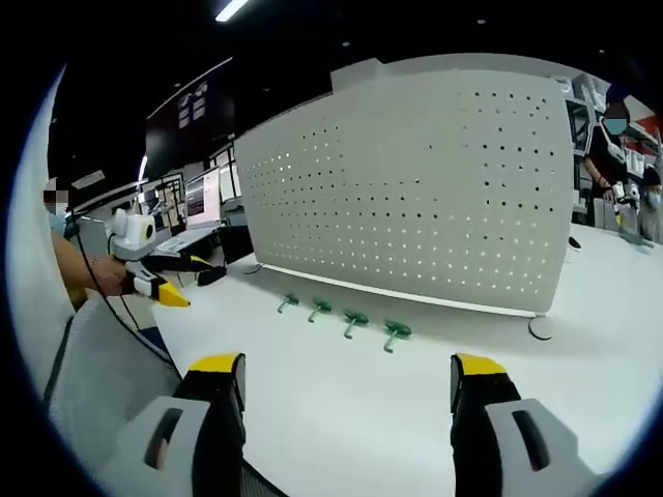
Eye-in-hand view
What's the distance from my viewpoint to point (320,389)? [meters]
approximately 0.225 meters
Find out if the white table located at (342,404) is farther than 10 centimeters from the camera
yes
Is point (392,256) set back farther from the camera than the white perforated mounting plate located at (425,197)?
yes
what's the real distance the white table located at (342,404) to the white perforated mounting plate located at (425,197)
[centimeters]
approximately 29.6 centimeters
